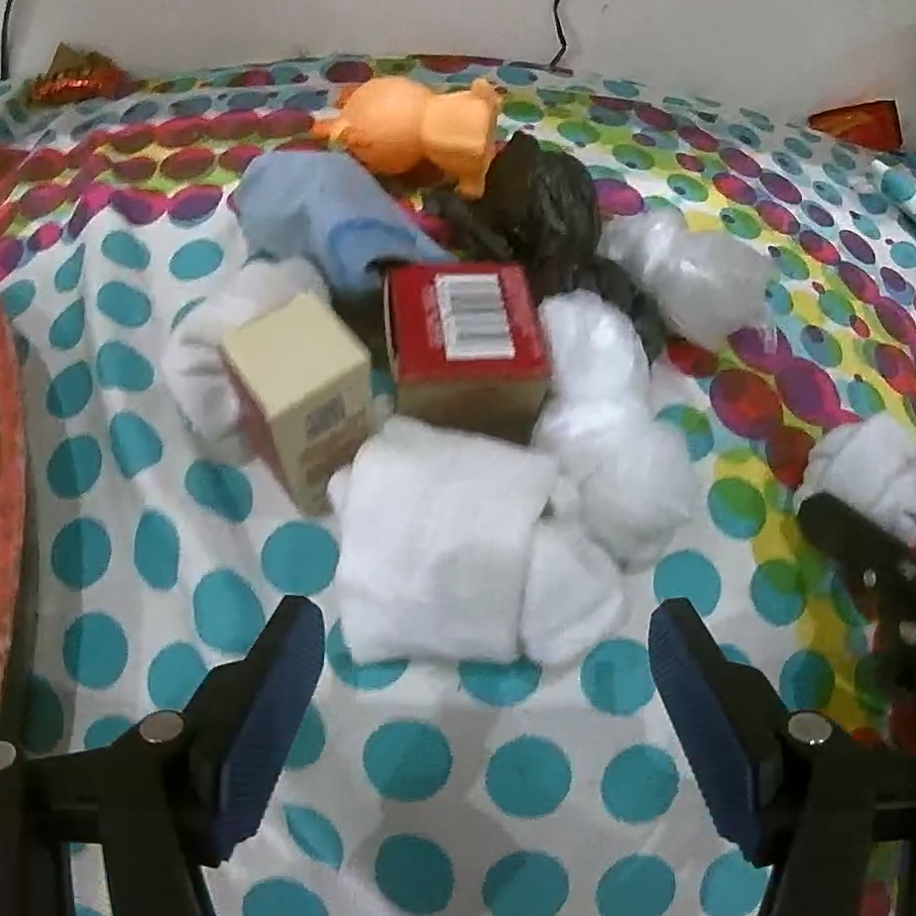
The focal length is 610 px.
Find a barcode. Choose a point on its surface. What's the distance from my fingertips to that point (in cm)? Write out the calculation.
Where the fingertips would meet: at (482, 598), depth ~ 13.1 cm
Barcode: at (475, 322), depth ~ 17.2 cm
Forward = object depth - fingertip depth = 17.2 - 13.1 = 4.1 cm
Right of the fingertips ~ -0.2 cm
Down from the fingertips ~ -6.8 cm
Total distance = sqrt(forward**2 + right**2 + down**2) = sqrt(4.1**2 + (-0.2)**2 + (-6.8)**2) = 7.9 cm
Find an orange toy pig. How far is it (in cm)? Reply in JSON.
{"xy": [393, 125], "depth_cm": 23.5}
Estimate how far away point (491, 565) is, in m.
0.137
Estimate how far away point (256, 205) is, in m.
0.199
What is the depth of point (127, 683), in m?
0.147
